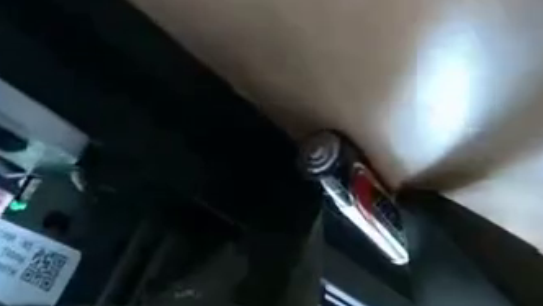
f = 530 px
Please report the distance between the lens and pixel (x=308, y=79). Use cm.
8.1cm
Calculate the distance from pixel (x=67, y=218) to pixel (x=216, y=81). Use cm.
4.1cm
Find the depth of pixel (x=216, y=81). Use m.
0.090m
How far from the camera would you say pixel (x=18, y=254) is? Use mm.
104mm
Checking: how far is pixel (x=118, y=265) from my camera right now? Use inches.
3.8in
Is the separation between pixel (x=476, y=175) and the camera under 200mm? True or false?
true
